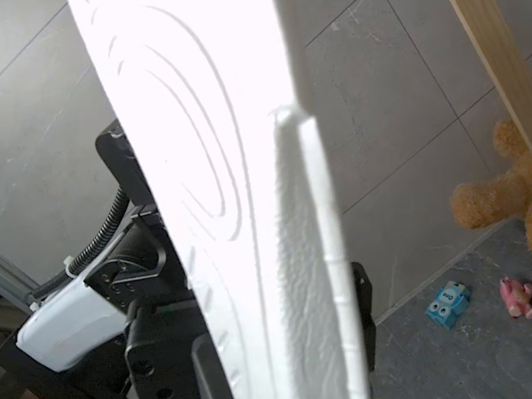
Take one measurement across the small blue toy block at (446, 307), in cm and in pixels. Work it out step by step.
Real span: about 7.5 cm
Endpoints: (436, 323), (463, 283)
Span in pixels = sqrt((463 - 436)^2 + (323 - 283)^2) = 48 px
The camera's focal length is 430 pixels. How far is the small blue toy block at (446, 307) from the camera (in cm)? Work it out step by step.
Distance from the camera = focal length * real span / span in pixels = 430 * 7.5 / 48 = 67.2 cm
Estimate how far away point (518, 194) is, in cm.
65.5
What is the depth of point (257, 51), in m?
0.07
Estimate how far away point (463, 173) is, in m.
0.78
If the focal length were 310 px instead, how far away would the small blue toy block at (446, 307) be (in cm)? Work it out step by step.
Distance from the camera = focal length * real span / span in pixels = 310 * 7.5 / 48 = 48.4 cm
